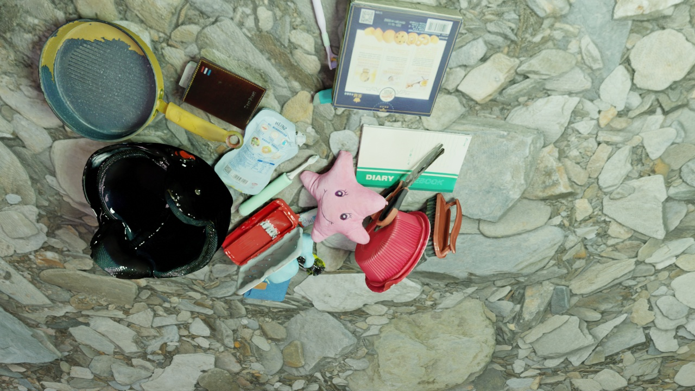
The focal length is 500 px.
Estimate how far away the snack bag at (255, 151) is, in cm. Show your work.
Edges: (286, 119), (231, 187)
Physical size parallel to the image plane ≈ 17.0 cm
Size in pixels = √((286 − 231)² + (187 − 119)²) = 87 px
Distance from the camera = focal length × physical size ÷ size in pixels = 500 × 17.0 ÷ 87 = 97.7 cm
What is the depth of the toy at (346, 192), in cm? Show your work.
Edges: (348, 151), (348, 238)
Physical size parallel to the image plane ≈ 17.4 cm
Size in pixels = 238 − 151 = 87 px
Distance from the camera = focal length × physical size ÷ size in pixels = 500 × 17.4 ÷ 87 = 100.0 cm
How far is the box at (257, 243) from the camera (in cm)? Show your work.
Edges: (281, 198), (237, 294)
Physical size parallel to the image plane ≈ 22.8 cm
Size in pixels = √((281 − 237)² + (294 − 198)²) = 106 px
Distance from the camera = focal length × physical size ÷ size in pixels = 500 × 22.8 ÷ 106 = 107.5 cm
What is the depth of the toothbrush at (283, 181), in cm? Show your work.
Edges: (239, 213), (318, 155)
Physical size parallel to the image plane ≈ 20.1 cm
Size in pixels = √((318 − 239)² + (213 − 155)²) = 98 px
Distance from the camera = focal length × physical size ÷ size in pixels = 500 × 20.1 ÷ 98 = 102.6 cm
